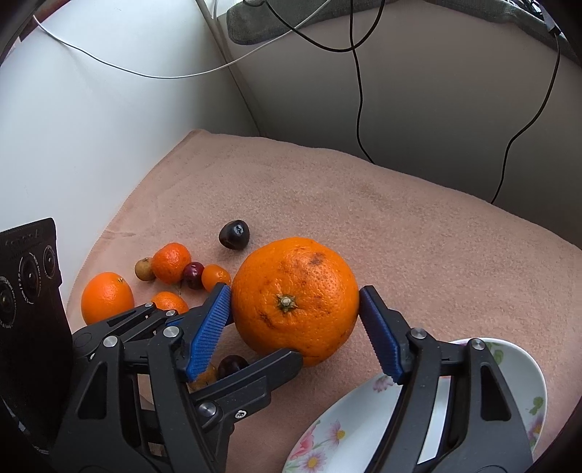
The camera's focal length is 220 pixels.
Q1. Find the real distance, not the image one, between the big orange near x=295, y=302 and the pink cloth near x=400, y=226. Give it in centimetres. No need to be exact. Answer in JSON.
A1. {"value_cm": 12}

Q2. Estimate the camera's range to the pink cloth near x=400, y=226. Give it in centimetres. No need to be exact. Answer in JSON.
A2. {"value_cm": 17}

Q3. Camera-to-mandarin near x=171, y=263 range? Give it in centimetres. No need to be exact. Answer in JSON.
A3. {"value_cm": 18}

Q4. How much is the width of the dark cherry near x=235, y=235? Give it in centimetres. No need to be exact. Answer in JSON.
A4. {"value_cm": 3}

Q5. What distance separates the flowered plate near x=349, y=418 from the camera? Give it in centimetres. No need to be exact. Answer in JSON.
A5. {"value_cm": 9}

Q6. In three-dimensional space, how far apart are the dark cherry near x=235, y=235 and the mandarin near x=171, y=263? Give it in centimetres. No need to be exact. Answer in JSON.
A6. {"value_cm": 7}

